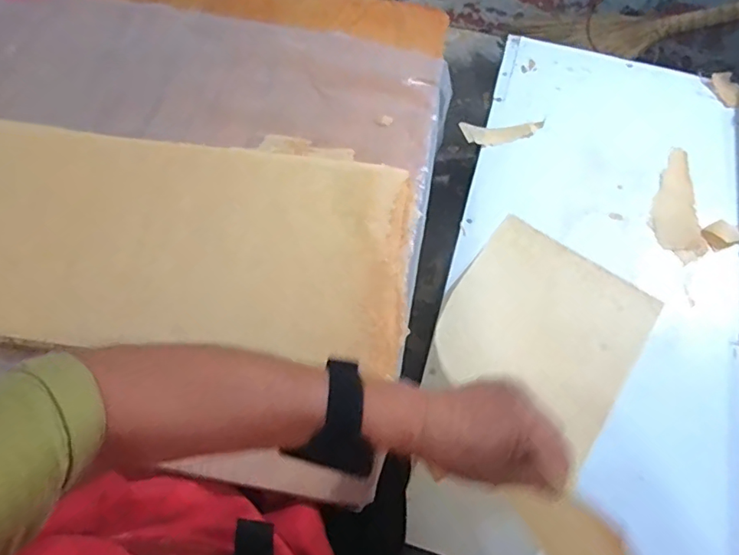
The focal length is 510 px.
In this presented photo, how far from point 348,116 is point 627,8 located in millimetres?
1045

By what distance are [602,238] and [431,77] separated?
36.1 cm

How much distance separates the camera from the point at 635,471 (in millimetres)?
671

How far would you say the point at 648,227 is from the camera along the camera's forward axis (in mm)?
798

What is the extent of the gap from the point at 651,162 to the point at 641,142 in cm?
4.5

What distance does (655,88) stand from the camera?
948 mm

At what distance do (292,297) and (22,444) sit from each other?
28.3cm

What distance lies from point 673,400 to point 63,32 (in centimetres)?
103.1

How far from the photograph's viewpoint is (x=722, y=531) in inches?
23.58

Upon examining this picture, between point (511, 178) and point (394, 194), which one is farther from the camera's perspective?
point (511, 178)

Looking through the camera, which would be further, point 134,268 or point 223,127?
point 223,127

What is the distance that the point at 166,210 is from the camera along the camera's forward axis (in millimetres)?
566

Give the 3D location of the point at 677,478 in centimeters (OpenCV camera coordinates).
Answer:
(38.6, 25.2, 64.4)

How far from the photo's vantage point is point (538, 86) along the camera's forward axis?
0.952 m

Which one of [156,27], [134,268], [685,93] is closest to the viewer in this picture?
[134,268]

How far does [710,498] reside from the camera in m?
0.618

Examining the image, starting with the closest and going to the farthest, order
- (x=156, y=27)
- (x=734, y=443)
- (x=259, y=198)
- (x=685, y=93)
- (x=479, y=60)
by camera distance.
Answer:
(x=259, y=198) < (x=734, y=443) < (x=156, y=27) < (x=685, y=93) < (x=479, y=60)

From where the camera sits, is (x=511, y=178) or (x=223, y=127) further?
(x=511, y=178)

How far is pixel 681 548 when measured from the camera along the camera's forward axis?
0.600 m

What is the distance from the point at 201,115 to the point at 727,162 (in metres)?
0.854

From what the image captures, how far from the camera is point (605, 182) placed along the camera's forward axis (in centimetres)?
83.5

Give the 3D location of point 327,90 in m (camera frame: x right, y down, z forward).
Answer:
(-0.061, -0.269, 0.739)

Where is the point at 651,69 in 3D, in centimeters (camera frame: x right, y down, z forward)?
(53.9, -39.8, 98.2)
